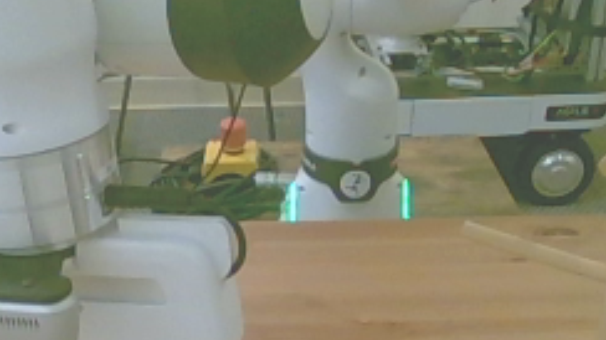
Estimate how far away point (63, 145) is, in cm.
44.6
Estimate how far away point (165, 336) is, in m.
0.486
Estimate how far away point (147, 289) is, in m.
0.479
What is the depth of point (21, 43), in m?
0.413
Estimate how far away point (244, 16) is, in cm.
43.9
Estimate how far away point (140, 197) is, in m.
0.467
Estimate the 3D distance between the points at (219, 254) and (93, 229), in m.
0.064
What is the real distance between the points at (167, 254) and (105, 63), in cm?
11.2
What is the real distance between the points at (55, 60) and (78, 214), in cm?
7.4
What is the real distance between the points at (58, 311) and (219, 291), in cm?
8.7
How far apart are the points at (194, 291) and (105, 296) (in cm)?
4.9
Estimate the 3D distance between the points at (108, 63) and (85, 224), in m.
0.092
